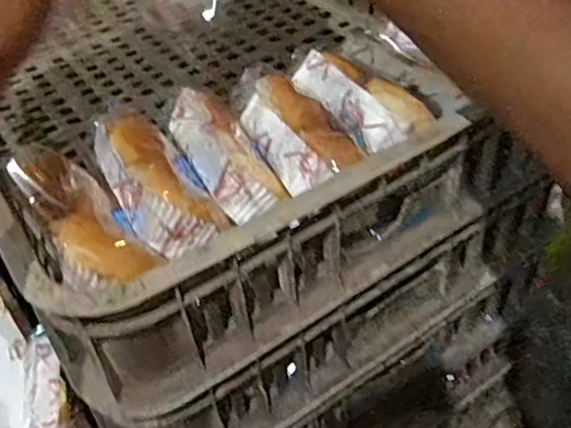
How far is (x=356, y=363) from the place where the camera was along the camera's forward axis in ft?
1.452

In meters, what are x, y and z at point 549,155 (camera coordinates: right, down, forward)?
(0.130, -0.029, 0.304)

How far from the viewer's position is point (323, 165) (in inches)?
14.22

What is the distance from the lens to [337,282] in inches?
14.85

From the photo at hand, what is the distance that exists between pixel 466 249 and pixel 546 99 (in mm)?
177

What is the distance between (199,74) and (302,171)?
137 mm

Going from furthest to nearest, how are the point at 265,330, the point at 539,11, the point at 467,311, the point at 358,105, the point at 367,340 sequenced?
the point at 467,311 → the point at 367,340 → the point at 358,105 → the point at 265,330 → the point at 539,11

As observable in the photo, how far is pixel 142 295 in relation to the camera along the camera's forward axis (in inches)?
11.15

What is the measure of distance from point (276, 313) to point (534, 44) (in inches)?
7.76

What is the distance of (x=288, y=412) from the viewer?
0.420 metres

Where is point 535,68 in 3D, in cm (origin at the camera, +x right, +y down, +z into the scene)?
(12.0, -7.0, 29.7)

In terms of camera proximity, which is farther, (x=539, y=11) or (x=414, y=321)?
(x=414, y=321)

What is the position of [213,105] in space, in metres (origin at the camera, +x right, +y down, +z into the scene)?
(-0.052, -0.078, 0.448)

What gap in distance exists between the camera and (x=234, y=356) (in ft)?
1.159

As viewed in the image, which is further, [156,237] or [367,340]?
[367,340]

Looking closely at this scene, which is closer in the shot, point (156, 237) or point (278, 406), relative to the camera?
point (156, 237)

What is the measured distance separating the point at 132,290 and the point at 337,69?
21.7 centimetres

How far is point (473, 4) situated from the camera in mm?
309

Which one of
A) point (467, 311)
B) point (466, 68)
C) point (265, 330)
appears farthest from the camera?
point (467, 311)

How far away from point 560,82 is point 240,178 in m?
0.182

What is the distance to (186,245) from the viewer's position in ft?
1.177

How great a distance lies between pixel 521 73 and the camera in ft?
0.995

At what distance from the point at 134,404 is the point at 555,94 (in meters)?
0.267
